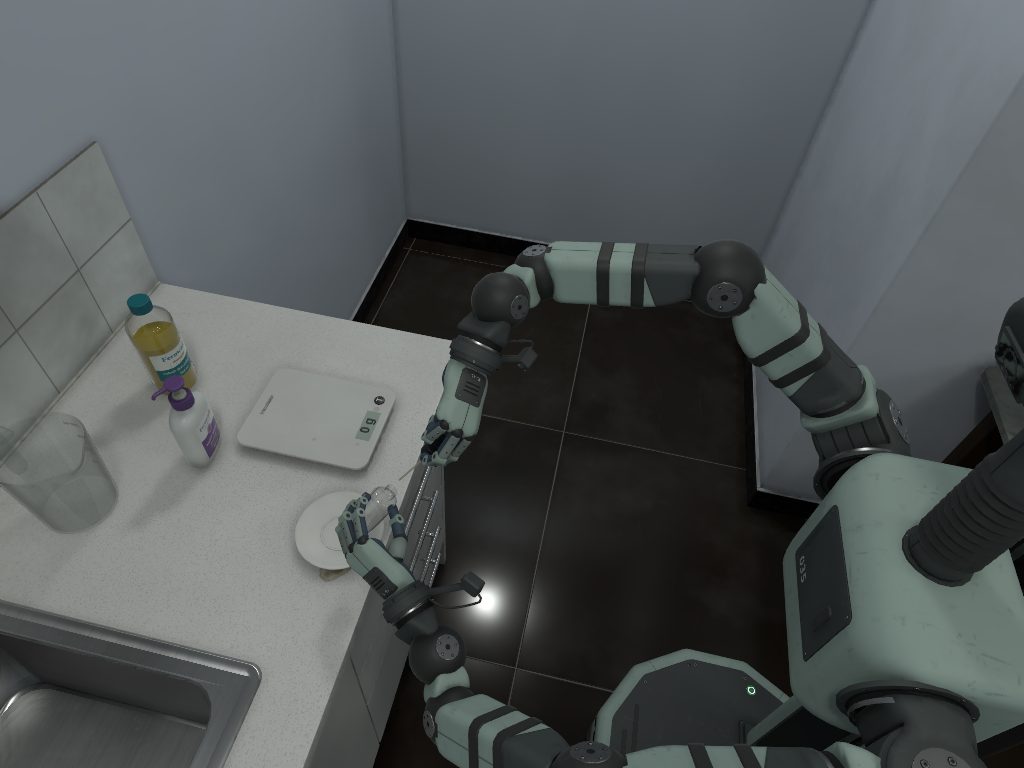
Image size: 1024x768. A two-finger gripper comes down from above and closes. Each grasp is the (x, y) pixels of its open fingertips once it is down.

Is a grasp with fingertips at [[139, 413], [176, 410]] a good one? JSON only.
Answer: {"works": false, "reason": "slips"}

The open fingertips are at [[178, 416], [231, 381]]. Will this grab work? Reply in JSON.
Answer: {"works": false, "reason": "misses"}

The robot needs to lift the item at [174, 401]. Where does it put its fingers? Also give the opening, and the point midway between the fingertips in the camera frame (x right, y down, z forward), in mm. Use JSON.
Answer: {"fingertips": [[166, 418], [197, 378]], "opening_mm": 79, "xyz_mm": [-475, 20, 966]}

